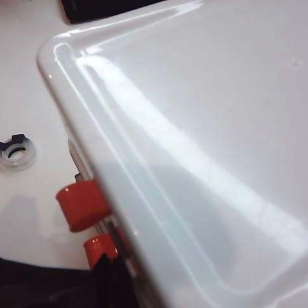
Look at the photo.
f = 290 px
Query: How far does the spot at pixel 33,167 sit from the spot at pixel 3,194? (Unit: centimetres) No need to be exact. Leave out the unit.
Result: 5
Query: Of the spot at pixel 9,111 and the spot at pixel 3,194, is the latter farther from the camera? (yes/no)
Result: no
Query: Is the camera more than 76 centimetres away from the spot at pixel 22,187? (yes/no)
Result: no
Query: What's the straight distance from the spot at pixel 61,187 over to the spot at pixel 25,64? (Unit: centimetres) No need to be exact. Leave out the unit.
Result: 29
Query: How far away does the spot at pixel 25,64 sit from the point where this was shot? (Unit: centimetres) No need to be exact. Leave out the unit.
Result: 53
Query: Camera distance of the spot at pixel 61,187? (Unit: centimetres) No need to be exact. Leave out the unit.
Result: 36
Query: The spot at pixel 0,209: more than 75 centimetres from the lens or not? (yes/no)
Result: no
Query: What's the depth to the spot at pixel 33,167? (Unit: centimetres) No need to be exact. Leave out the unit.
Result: 38
